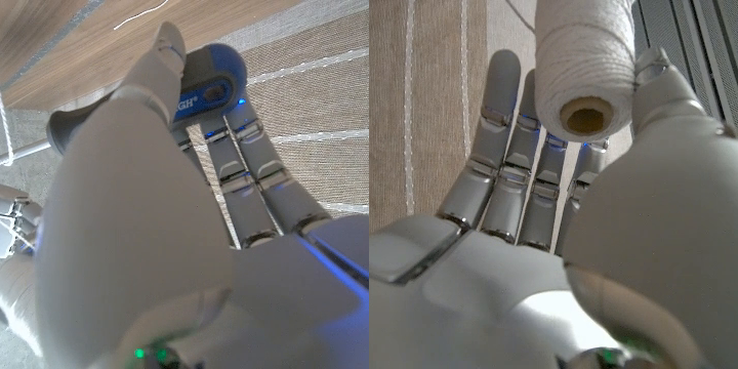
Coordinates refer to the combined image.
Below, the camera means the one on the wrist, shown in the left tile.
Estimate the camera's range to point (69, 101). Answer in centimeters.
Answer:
79.6
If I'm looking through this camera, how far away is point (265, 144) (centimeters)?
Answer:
11.4
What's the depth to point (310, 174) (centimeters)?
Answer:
42.6
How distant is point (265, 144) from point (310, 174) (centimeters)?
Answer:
35.7
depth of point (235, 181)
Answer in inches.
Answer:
4.4
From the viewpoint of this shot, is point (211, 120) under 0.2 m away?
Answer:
yes
